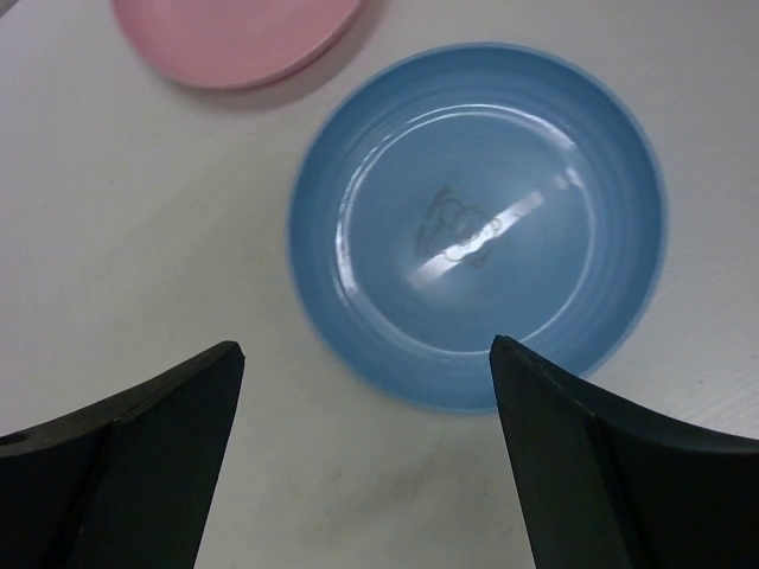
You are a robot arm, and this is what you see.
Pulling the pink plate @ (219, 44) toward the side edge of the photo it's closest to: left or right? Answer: left
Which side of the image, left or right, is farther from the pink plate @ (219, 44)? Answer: right
